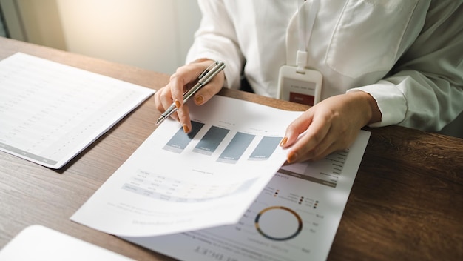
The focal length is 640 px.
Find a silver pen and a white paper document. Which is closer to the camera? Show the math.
Silver pen: pixel (195, 87), depth ≈ 89.0 cm
White paper document: pixel (193, 171), depth ≈ 77.2 cm
Comparison: 77.2 < 89.0
Closer to the camera: white paper document
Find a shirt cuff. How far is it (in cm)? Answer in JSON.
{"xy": [386, 102], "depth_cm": 84.2}
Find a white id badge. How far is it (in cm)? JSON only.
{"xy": [299, 85], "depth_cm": 99.7}
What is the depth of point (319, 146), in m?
0.774
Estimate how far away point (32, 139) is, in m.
0.834
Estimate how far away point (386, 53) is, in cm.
92.0
